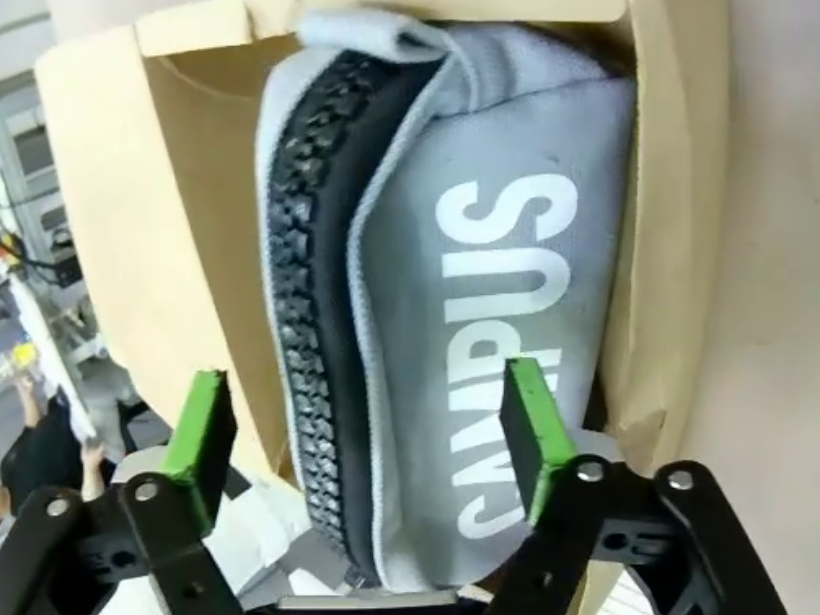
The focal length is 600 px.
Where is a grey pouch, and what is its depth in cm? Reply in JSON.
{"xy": [455, 252], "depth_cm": 14.1}
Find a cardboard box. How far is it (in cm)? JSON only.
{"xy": [152, 101], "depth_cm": 22.1}
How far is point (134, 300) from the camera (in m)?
0.34
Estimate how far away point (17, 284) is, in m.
1.86
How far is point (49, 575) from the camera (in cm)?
8.2
